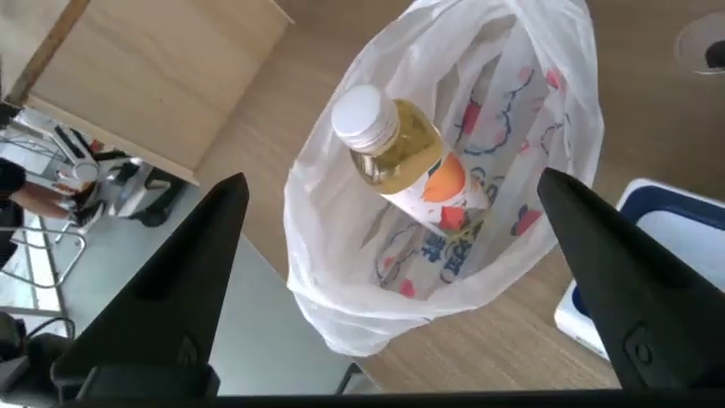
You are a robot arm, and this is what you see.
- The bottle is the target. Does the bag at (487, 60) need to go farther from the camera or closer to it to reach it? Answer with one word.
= closer
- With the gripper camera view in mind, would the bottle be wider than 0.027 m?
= yes
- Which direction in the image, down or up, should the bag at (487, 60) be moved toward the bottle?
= down
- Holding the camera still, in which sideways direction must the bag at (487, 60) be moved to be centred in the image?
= left
